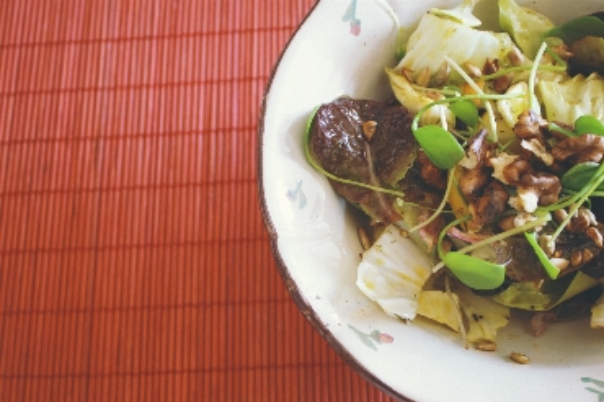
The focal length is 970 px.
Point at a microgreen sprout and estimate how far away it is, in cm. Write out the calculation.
Position in the image: (470, 265)
Opposite edges: (438, 237), (497, 286)
Size in the image = √((497 - 438)² + (286 - 237)²) = 77 px
Actual size ≈ 3.4 cm
Depth = focal length · actual size / size in the image = 970 · 3.4 / 77 = 42.8 cm
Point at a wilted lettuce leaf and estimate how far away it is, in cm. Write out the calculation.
Position in the image: (364, 154)
Opposite edges: (338, 98), (397, 219)
Size in the image = √((397 - 338)² + (219 - 98)²) = 135 px
Actual size ≈ 6.3 cm
Depth = focal length · actual size / size in the image = 970 · 6.3 / 135 = 45.3 cm
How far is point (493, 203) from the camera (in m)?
0.436
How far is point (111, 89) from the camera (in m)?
0.592
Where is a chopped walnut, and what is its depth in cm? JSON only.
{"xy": [581, 149], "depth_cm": 43.0}
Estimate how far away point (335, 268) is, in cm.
43.8
